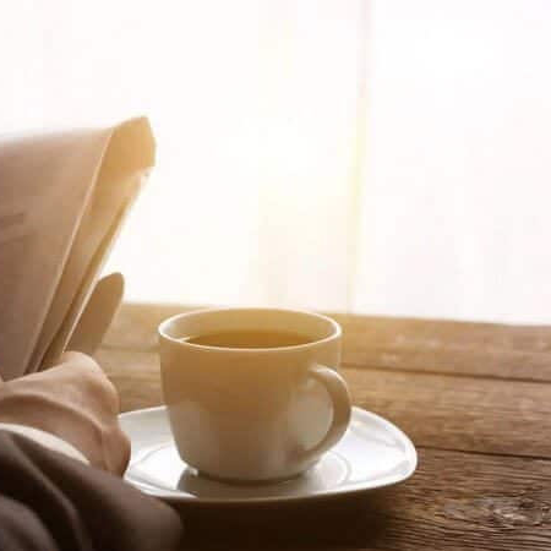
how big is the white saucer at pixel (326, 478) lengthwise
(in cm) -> roughly 15.2 centimetres
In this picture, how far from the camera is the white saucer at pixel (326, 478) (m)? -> roughly 0.811 metres
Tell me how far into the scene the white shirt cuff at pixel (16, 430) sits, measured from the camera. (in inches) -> roughly 28.4 inches
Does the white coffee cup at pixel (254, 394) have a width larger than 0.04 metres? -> yes
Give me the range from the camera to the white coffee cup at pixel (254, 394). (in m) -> roughly 0.792 metres
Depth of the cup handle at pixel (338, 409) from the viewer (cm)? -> roughly 80.0 centimetres
